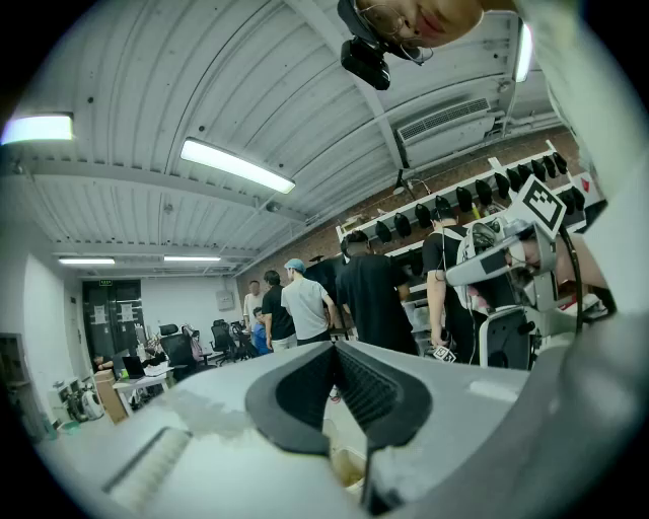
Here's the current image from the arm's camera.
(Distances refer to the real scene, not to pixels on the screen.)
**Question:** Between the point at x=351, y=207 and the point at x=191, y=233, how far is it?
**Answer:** 2.99m

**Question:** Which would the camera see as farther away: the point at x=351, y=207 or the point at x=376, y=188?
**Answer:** The point at x=351, y=207

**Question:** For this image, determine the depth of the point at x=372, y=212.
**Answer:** 2.25m

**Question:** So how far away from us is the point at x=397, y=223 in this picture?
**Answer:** 1.40m

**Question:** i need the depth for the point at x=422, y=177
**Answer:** 1.81m

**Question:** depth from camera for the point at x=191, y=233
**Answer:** 2.31m

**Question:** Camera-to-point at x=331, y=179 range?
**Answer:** 2.14m

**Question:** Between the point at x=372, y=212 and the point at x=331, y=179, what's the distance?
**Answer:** 0.81m

